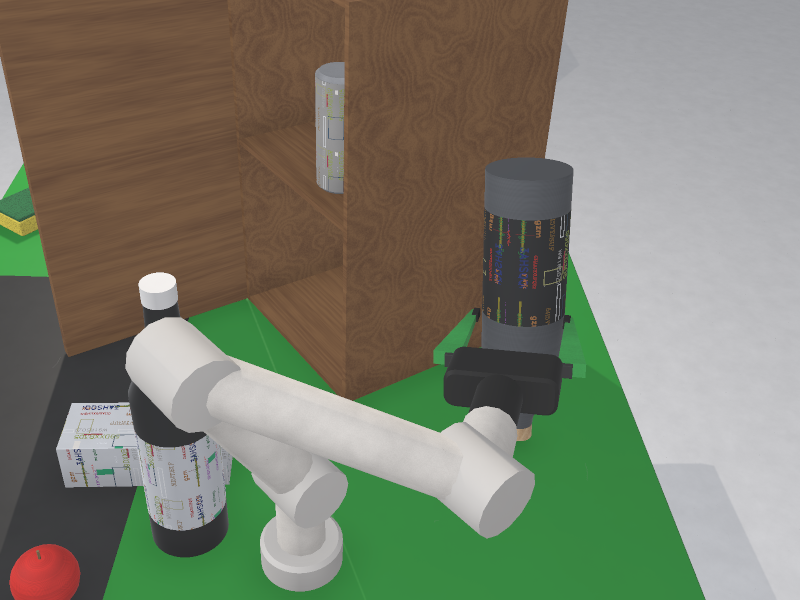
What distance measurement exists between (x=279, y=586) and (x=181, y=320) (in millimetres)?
319

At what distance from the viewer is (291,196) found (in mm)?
1191

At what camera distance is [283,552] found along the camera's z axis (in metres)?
0.855

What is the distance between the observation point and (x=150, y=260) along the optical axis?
1.119 metres

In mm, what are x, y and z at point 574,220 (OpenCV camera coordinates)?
(595, -271, 3085)

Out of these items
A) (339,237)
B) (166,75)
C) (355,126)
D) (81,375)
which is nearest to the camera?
(355,126)

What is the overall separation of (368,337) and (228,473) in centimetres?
21.9

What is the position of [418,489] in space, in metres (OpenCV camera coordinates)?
(0.014, 0.141, 0.671)

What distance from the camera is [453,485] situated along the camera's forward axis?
66.3 centimetres

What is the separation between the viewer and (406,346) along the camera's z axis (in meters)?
1.090

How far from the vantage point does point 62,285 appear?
1067mm

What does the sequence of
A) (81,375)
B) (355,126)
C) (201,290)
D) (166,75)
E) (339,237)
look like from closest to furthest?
(355,126), (166,75), (81,375), (201,290), (339,237)

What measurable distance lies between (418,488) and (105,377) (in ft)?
1.865

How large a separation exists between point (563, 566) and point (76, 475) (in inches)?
20.01

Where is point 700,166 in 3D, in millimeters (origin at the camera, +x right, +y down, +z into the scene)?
(1150, -511, 3462)

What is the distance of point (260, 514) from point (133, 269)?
1.191ft

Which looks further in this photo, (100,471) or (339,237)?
(339,237)

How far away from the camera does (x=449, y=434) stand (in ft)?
2.239

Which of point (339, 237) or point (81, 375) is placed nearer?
point (81, 375)

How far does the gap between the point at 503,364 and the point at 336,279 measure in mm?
505

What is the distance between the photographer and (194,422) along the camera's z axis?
64.9cm

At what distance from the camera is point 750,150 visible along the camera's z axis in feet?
11.802
